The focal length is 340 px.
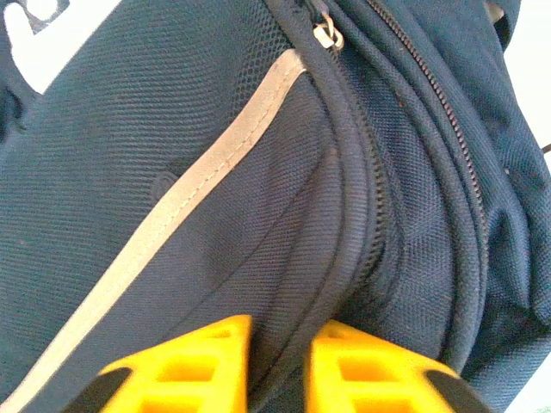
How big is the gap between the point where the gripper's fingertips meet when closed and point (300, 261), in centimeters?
2.0

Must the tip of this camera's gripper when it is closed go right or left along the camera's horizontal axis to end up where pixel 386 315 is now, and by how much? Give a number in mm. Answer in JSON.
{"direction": "right", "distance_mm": 30}

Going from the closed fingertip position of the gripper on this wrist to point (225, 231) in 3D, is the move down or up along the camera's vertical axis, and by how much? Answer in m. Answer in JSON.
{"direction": "up", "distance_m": 0.026}

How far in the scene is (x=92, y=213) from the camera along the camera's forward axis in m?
0.145

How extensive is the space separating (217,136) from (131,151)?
0.039 m

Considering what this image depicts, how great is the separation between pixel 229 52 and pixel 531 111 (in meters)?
0.141

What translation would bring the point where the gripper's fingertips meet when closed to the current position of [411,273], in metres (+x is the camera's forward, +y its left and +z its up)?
(0.000, -0.037, 0.016)

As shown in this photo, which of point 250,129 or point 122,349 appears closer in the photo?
point 250,129

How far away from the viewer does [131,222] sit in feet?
0.442

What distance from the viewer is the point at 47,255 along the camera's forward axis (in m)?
0.155

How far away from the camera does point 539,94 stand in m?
0.155

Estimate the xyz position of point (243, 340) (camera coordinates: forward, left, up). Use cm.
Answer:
(7.6, 0.7, -2.9)

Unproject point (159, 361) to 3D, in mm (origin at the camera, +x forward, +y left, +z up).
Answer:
(67, 23, -30)

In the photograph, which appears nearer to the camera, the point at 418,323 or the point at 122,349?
the point at 418,323

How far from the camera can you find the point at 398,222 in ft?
0.309

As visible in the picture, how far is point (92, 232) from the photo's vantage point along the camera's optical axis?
0.145 metres

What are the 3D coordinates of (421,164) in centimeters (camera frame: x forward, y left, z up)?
(9.7, -4.2, 1.2)

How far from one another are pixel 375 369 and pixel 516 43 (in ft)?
0.557

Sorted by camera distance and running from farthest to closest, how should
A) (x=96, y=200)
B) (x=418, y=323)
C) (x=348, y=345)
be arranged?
(x=96, y=200) > (x=418, y=323) > (x=348, y=345)

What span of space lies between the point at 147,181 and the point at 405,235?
3.71 inches

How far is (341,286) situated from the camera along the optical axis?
84mm

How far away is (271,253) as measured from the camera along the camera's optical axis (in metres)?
0.105

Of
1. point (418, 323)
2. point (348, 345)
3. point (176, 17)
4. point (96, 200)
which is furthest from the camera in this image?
point (96, 200)

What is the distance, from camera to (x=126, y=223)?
13.6cm

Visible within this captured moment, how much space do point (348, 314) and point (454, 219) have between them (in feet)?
0.130

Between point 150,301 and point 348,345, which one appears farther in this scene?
point 150,301

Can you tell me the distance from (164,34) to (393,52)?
8.0 cm
